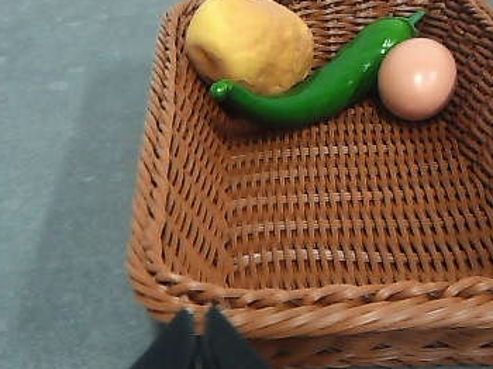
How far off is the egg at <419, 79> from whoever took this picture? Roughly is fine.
35 cm.
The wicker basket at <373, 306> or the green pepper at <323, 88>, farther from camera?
The green pepper.
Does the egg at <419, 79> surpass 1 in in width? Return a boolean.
True
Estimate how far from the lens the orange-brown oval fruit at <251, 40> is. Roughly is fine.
35 cm.
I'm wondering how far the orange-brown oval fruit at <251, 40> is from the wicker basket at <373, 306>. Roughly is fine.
19 cm.
